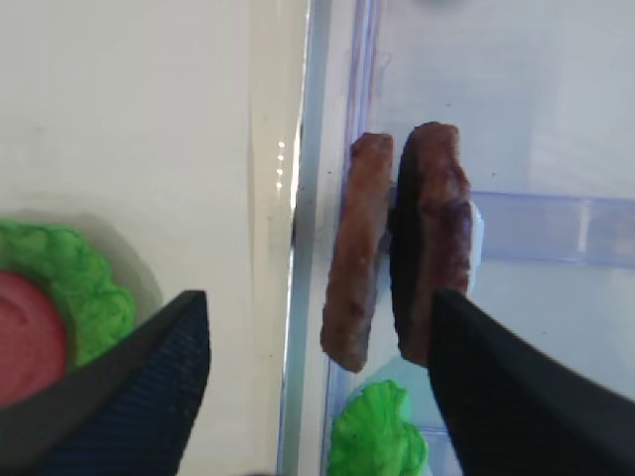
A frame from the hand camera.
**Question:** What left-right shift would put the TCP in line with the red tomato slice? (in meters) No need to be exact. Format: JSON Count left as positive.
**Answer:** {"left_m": 0.13}

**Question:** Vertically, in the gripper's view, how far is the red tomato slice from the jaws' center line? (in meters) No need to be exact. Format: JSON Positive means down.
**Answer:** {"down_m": 0.06}

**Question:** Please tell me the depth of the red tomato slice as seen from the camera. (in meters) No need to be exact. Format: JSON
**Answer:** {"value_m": 0.22}

